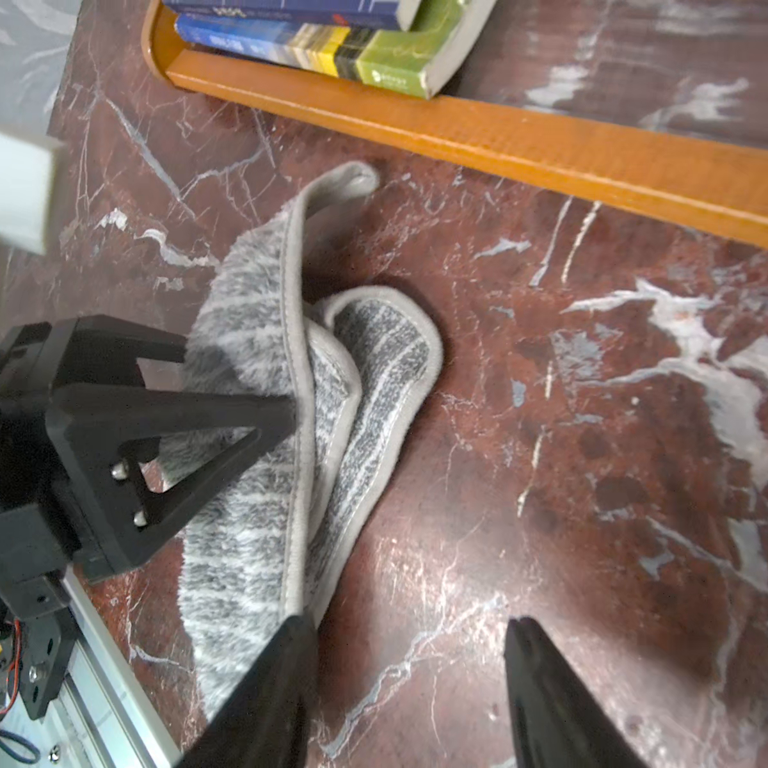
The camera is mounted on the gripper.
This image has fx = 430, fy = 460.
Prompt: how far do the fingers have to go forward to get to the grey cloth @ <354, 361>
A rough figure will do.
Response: 11 cm

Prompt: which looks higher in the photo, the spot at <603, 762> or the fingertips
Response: the fingertips

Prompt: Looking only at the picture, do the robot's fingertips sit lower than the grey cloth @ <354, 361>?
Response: yes

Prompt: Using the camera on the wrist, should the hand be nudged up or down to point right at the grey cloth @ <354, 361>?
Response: up

